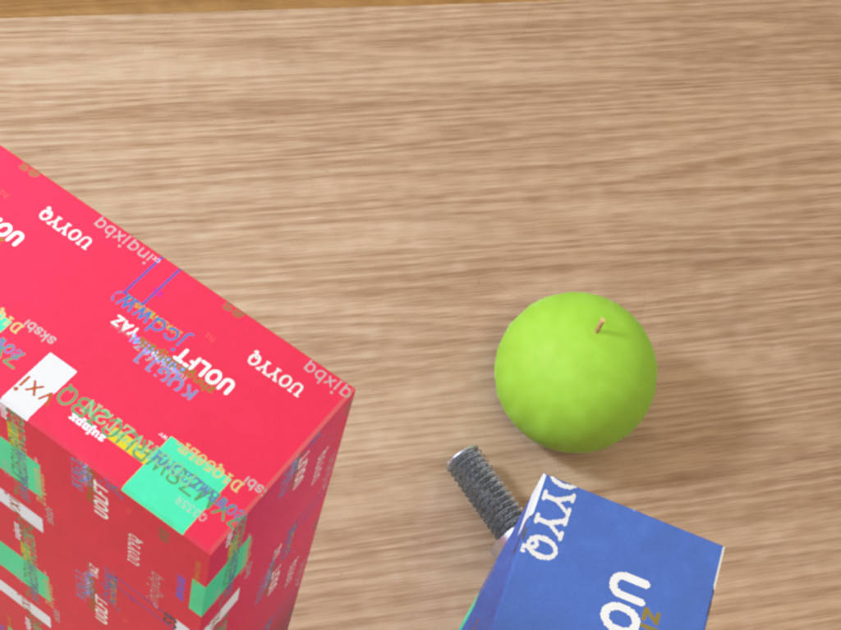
Q: Which of the two, the spot at [654, 257] or the spot at [654, 370], is further from the camera?
A: the spot at [654, 257]
Q: Depth reading at the spot at [299, 615]? No need to be exact.
A: 0.65 m
Q: What distance is the spot at [282, 509] from the camera at? No need to be exact.
A: 0.34 m
Q: Is the spot at [340, 119] less than 0.35 m out from the lens? Return a boolean.
A: false
Q: Say which is more distant from the camera: the spot at [425, 6] or the spot at [532, 401].
A: the spot at [425, 6]
Q: What's the as-the-crow-flies distance from the spot at [532, 401] to the spot at [654, 257]? No need to be exact.
A: 0.17 m
